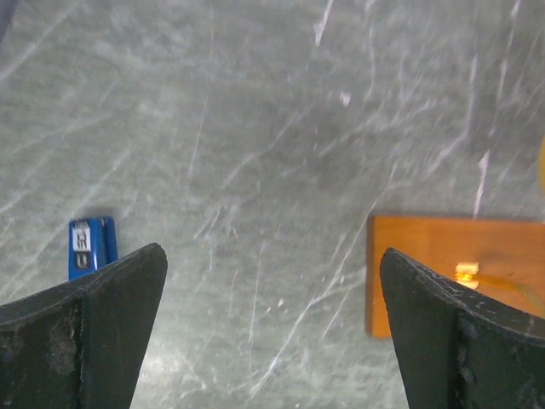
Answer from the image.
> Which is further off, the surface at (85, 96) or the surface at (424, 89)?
The surface at (424, 89) is further.
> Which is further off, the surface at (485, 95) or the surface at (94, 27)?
The surface at (485, 95) is further.
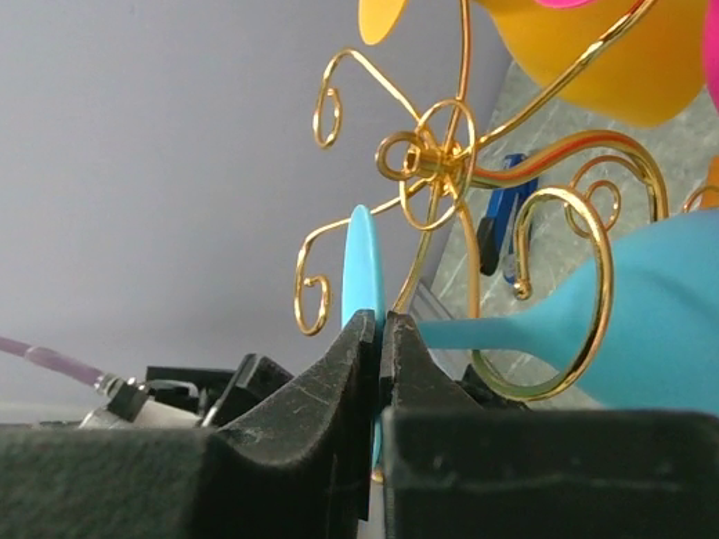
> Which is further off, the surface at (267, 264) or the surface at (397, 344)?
The surface at (267, 264) is further.
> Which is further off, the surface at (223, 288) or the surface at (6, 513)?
The surface at (223, 288) is further.
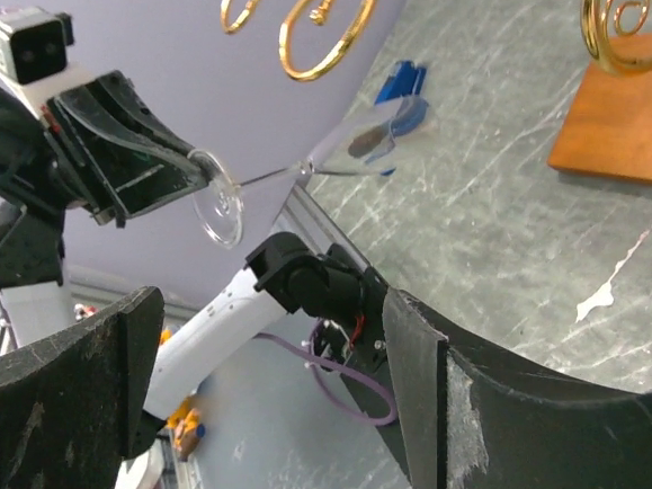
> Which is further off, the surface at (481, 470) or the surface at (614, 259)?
The surface at (614, 259) is further.
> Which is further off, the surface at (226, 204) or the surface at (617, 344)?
The surface at (617, 344) is further.
